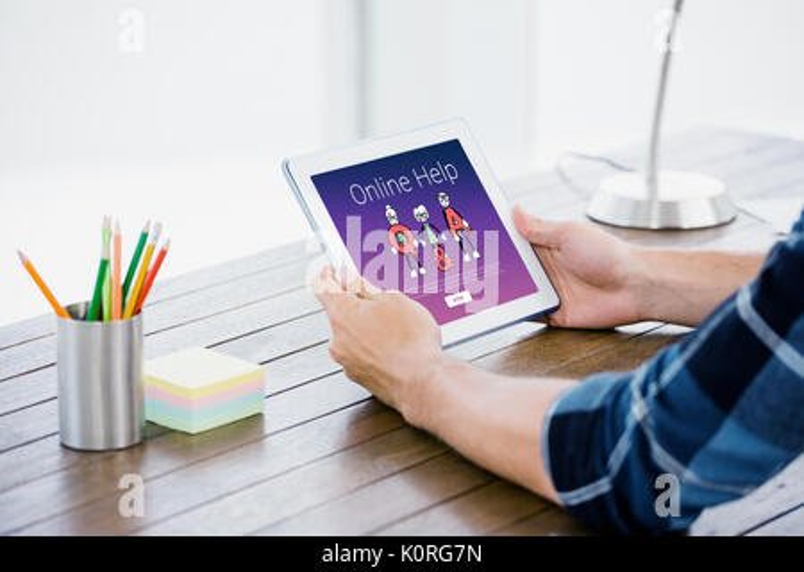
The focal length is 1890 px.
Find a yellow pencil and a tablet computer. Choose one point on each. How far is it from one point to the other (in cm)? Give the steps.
Yellow pencil: at (117, 274), depth ≈ 138.5 cm
Tablet computer: at (424, 227), depth ≈ 161.6 cm
Offset in the image plane ≈ 23.1 cm
Depth offset = 161.6 - 138.5 = 23.1 cm
Straight-line distance = sqrt(offset in the image plane^2 + depth offset^2) = sqrt(23.1^2 + 23.1^2) = 32.7 cm
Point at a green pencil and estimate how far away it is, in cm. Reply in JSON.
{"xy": [100, 276], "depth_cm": 137.5}
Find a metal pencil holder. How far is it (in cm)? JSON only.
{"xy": [100, 381], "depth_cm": 138.1}
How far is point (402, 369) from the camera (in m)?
1.454
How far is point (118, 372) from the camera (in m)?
1.385
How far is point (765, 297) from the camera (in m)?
1.230
